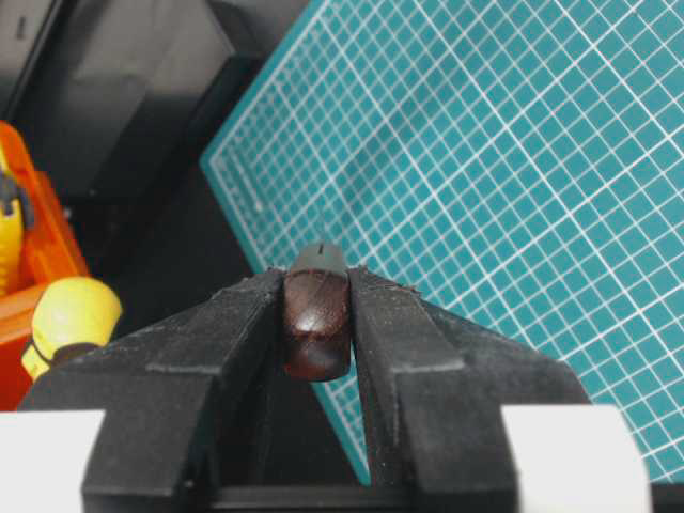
### Which is nearer in depth, the spot at x=95, y=166 or the spot at x=399, y=47?
The nearer one is the spot at x=399, y=47.

### Taking depth into account, what's the distance between the spot at x=192, y=64 and the spot at x=65, y=263?
Close to 0.180 metres.

### Give me the depth of the spot at x=620, y=390.
Around 0.283 metres.

### Between the spot at x=95, y=166 and the spot at x=399, y=47, how far is it?
About 0.311 metres apart.

### Do you think the spot at x=65, y=263 or the spot at x=192, y=64 is closer to the camera?
The spot at x=65, y=263 is closer to the camera.

### Let me know whether the spot at x=665, y=361 is farther from the camera than 0.64 metres.
no

